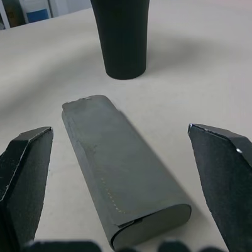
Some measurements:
Q: 10 cm wide hole, the case located at (124,171) pass or not
A: yes
Q: what is distance of the case located at (124,171) to the camera
A: 17.0 cm
Q: At what distance from the camera does the cup located at (124,28) appear?
A: 28.9 cm
